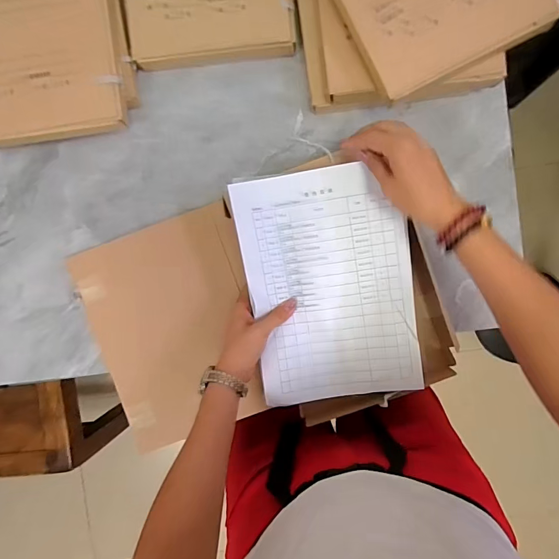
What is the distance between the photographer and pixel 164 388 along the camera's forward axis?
612 millimetres

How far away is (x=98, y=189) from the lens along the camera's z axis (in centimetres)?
60.9

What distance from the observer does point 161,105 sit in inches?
23.24

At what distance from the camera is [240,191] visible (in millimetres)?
499

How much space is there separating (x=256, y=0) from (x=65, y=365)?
0.584 meters

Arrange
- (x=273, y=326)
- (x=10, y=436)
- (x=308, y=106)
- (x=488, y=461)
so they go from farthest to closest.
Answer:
(x=10, y=436) > (x=488, y=461) > (x=308, y=106) > (x=273, y=326)

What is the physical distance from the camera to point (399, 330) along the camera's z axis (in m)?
0.502

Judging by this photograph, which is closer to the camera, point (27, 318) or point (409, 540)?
point (409, 540)

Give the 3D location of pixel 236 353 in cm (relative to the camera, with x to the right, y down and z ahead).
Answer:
(-5.1, 9.4, 49.9)

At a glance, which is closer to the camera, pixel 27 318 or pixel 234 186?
pixel 234 186

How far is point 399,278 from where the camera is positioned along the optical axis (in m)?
0.498

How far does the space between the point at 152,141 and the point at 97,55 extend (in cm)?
11.9

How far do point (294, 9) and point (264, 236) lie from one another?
0.320 meters

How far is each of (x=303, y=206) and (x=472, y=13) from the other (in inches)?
11.80

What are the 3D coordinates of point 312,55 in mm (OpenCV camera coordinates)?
(47, -303, 552)

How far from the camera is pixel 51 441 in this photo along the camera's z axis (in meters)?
0.965

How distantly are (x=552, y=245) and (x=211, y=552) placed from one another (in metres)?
1.478

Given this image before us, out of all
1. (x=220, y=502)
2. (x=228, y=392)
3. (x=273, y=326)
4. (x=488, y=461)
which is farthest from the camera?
(x=488, y=461)

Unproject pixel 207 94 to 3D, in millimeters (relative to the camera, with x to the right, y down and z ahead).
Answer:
(-99, -263, 586)

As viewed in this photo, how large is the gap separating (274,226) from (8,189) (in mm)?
415

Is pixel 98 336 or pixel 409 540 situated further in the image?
pixel 98 336

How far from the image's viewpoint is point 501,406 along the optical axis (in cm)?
66.2

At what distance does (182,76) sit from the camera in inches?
22.93
